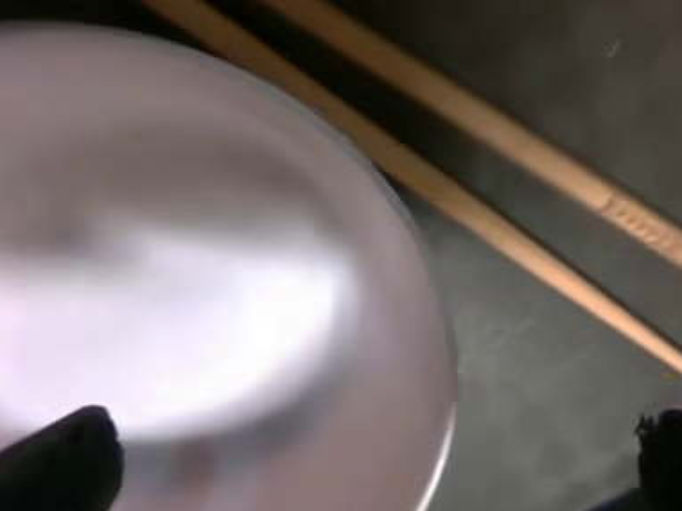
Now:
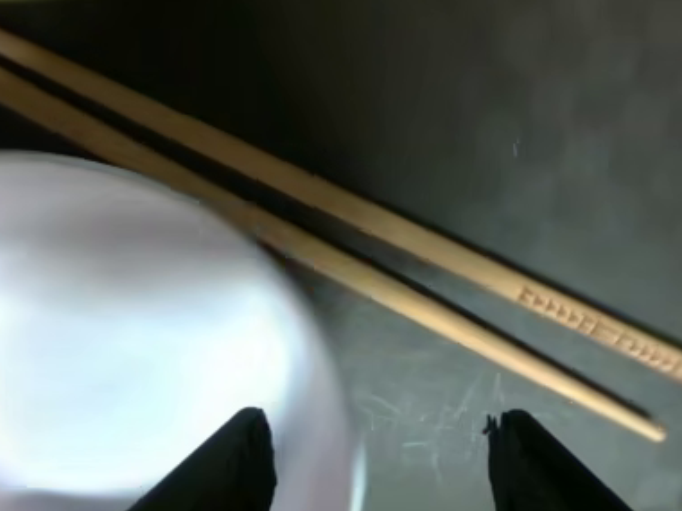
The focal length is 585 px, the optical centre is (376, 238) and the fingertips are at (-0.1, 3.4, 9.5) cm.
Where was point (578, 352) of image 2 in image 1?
[635, 270]
